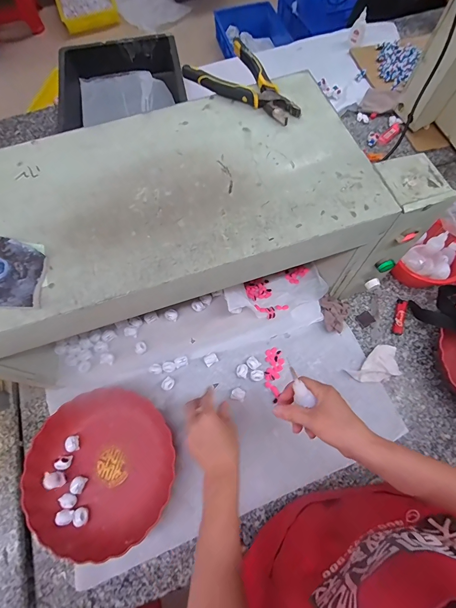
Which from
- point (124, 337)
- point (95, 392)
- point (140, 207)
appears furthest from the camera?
point (124, 337)

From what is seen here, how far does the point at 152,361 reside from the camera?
60.1 centimetres

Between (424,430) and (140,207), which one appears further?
(424,430)

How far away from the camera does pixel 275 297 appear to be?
0.637 metres

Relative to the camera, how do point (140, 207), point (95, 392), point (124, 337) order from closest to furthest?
point (140, 207) < point (95, 392) < point (124, 337)

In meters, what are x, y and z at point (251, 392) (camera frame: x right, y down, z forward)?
(0.044, 0.168, 0.583)

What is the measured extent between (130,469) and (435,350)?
617 mm

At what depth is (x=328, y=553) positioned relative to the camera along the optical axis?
0.317 metres

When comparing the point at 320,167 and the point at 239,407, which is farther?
the point at 239,407

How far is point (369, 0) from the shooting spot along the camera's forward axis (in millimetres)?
1267

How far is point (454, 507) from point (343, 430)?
125 millimetres

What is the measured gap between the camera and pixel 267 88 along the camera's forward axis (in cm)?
45.8

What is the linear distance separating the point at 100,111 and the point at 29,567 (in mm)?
1068

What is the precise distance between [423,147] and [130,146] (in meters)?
0.796

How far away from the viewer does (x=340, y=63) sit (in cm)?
95.0

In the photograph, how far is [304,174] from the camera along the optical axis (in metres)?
0.407

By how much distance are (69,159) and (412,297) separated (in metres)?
0.677

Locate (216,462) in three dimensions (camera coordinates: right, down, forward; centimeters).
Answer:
(-1.6, 22.0, 42.4)

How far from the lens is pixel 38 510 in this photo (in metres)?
0.493

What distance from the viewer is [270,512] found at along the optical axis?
51.2 centimetres

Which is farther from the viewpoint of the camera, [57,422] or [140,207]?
[57,422]

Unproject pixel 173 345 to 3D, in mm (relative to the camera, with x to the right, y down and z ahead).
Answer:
(-109, 83, 609)

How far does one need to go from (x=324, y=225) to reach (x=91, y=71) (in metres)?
0.961
